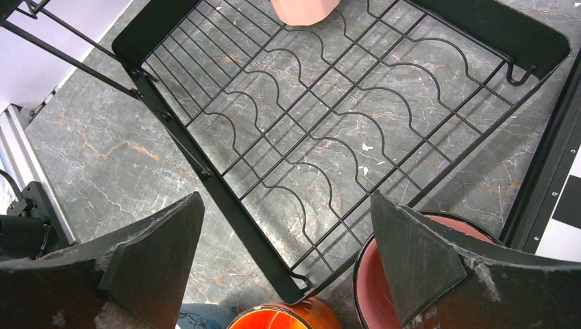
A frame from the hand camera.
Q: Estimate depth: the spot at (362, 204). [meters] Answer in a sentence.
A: The distance between the camera and the spot at (362, 204) comes out to 0.295m.
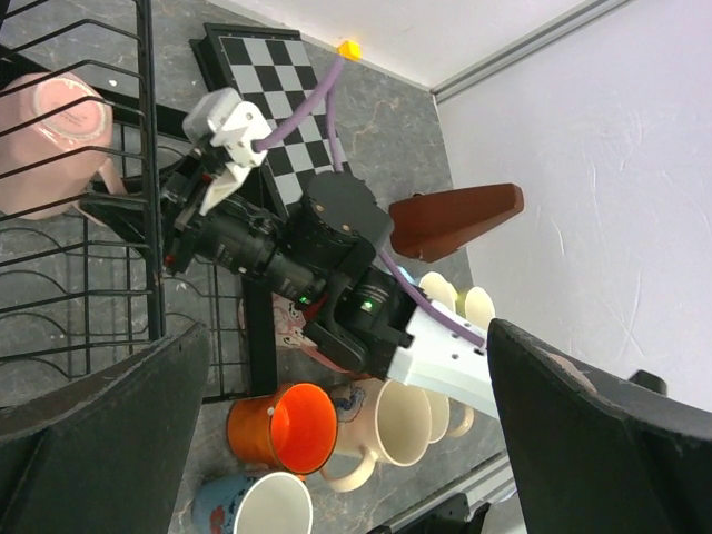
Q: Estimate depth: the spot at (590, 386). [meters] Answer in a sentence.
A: The distance between the camera and the spot at (590, 386) comes out to 0.091m.
